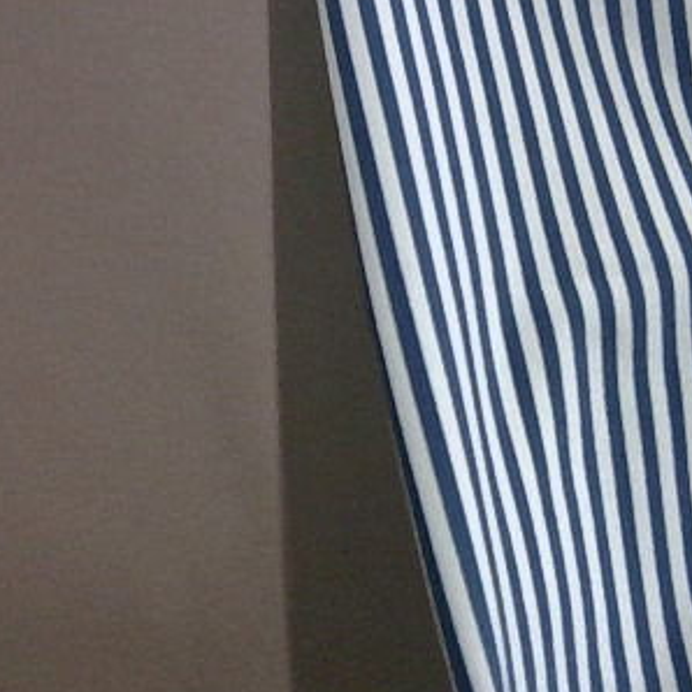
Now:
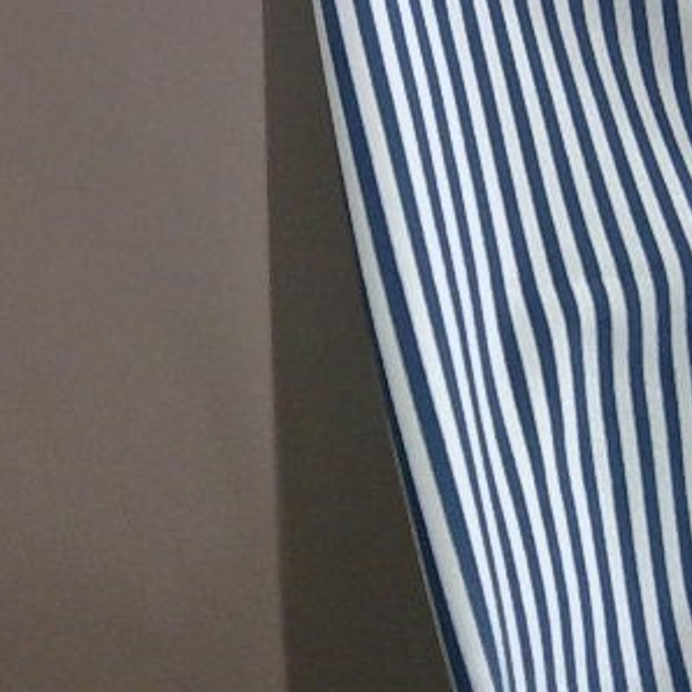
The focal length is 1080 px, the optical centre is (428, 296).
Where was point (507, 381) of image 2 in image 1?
[509, 378]
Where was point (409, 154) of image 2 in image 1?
[414, 151]
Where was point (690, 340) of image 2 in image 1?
out of view
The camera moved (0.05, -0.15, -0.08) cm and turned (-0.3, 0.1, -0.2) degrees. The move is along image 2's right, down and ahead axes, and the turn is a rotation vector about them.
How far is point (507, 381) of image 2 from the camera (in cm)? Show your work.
Match in image 1: (509, 378)
Lens distortion: small
Corrected for the turn = (509, 378) rotated by (0.3, -0.1, 0.2) degrees = (507, 373)
Shift in y = 373 − 381 = -8 px, too small to triangulate
Estimated depth ≈ 20.0 cm
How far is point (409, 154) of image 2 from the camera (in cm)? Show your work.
Match in image 1: (414, 151)
Lens distortion: small
Corrected for the turn = (414, 151) rotated by (0.3, -0.1, 0.2) degrees = (413, 145)
Shift in y = 145 − 154 = -9 px, too small to triangulate
Estimated depth ≈ 20.2 cm
